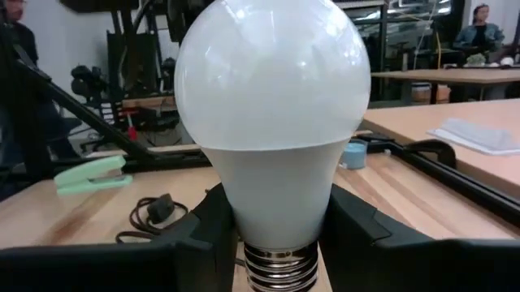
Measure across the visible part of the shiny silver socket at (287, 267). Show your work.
True size: about 2.4 cm
Edge pixels: (246, 268), (317, 267)
Size in pixels = sqrt((317 - 246)^2 + (268 - 267)^2) = 71 px
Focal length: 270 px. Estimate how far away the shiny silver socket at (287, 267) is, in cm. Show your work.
Distance = focal length * true size / size in pixels = 270 * 2.4 / 71 = 9.1 cm
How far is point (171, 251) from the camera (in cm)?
3.6
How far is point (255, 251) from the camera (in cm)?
8.7
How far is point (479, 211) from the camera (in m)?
0.318
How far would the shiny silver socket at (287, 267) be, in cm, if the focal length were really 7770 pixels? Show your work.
Distance = focal length * true size / size in pixels = 7770 * 2.4 / 71 = 262.6 cm
